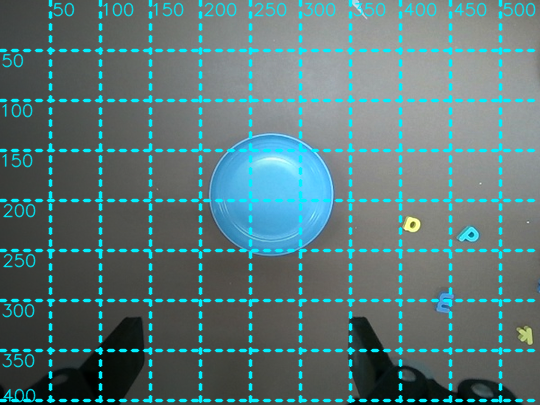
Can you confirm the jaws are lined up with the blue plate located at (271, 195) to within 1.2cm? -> No
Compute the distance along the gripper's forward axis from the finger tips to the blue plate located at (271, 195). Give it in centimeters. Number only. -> 41.2
